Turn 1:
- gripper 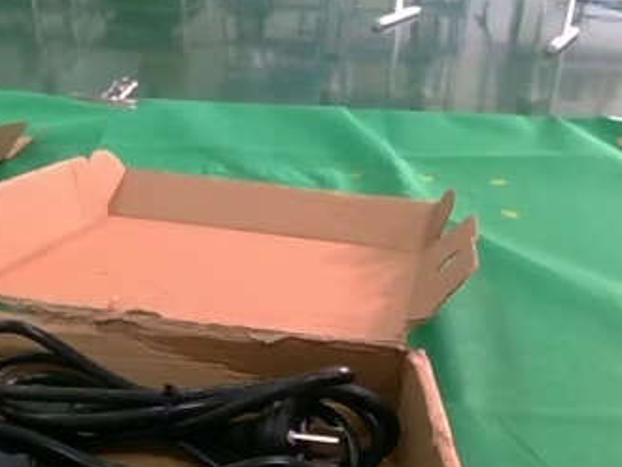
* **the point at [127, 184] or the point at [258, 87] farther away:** point at [258, 87]
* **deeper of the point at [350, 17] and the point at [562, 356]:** point at [350, 17]
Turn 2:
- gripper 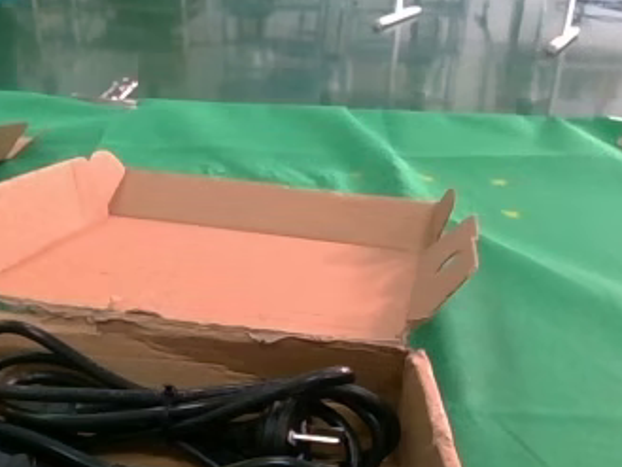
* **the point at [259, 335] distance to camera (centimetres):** 34
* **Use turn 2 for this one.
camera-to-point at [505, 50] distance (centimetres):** 341
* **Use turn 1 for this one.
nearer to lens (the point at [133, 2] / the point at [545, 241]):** point at [545, 241]
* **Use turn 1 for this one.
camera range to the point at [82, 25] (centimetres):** 373
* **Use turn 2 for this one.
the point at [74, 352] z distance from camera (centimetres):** 33
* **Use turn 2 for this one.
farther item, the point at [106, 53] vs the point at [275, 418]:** point at [106, 53]
